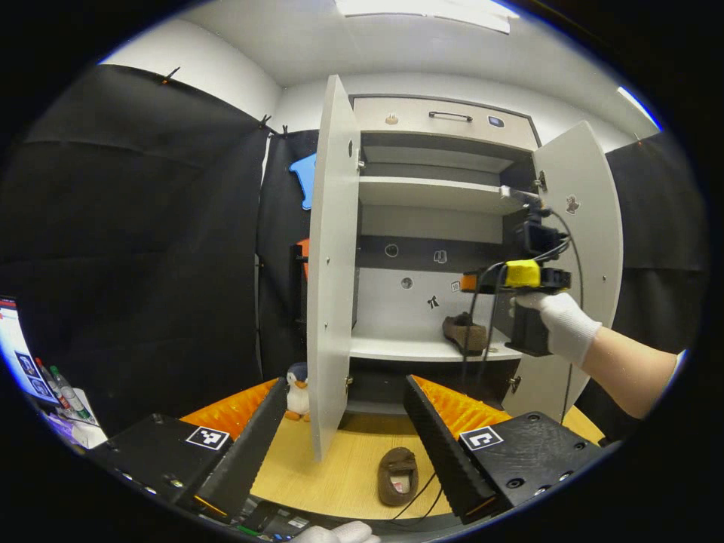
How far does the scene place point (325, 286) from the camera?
302 millimetres

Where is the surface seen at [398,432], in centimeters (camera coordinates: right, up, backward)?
(11.4, -52.3, -54.2)

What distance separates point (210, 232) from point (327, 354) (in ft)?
2.599

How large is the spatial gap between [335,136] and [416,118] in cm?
34.7

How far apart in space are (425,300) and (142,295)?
0.949 m

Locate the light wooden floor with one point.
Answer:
[333,468]

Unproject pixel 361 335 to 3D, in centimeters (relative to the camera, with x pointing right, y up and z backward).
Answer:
(0.0, -20.6, -65.7)

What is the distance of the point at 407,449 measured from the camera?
0.463 m

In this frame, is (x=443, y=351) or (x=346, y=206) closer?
(x=346, y=206)

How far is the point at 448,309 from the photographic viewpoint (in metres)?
0.785

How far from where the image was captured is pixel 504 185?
2.208 feet

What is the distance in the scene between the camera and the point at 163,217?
1.903ft

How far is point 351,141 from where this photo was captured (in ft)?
1.307

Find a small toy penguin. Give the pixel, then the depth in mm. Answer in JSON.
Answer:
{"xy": [297, 392], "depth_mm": 622}

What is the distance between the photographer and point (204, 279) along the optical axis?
31.17 inches

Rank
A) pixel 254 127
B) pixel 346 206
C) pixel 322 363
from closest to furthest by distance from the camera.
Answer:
pixel 322 363, pixel 346 206, pixel 254 127

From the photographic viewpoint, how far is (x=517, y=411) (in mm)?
398

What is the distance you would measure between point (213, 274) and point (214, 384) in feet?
1.850

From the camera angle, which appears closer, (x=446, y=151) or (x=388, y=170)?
(x=446, y=151)
